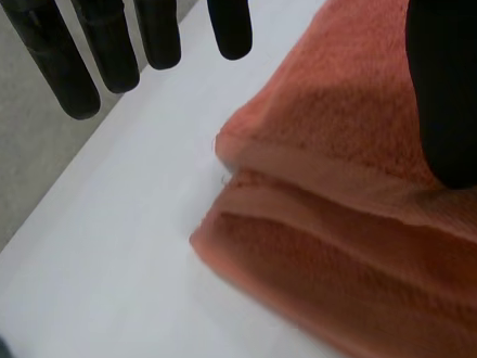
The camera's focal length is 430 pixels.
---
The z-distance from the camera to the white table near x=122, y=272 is 28 centimetres.
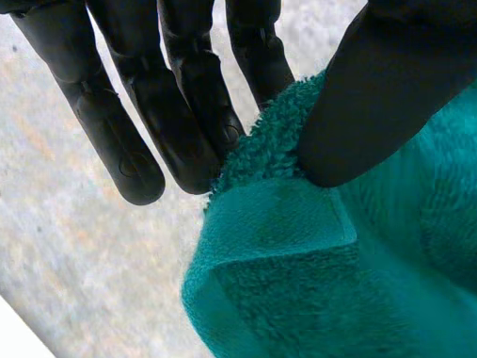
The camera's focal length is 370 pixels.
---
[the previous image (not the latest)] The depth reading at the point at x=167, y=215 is 28 centimetres.
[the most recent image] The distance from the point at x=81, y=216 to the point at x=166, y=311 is 23 centimetres.
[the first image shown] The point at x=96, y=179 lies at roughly 46 centimetres from the camera.
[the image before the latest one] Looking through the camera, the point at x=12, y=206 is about 60 centimetres away.
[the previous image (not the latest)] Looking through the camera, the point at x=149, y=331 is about 22 centimetres away.
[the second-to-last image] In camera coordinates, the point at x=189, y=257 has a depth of 24 centimetres.
